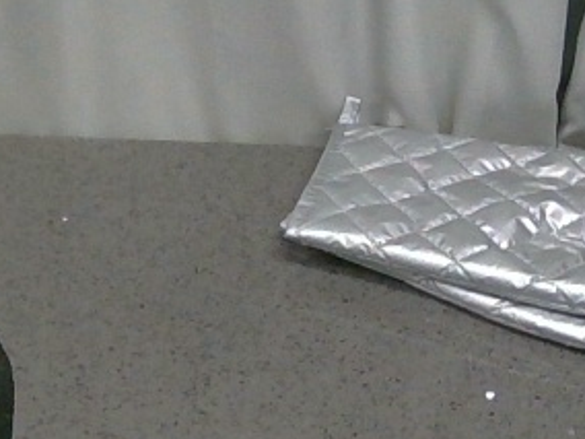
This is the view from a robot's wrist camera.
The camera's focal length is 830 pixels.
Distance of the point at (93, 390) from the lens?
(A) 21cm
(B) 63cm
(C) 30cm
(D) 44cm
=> D
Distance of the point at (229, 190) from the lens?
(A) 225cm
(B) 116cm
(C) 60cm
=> C
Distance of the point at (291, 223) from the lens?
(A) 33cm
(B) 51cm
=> B
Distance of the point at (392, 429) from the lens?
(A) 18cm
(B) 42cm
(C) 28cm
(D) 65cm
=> B
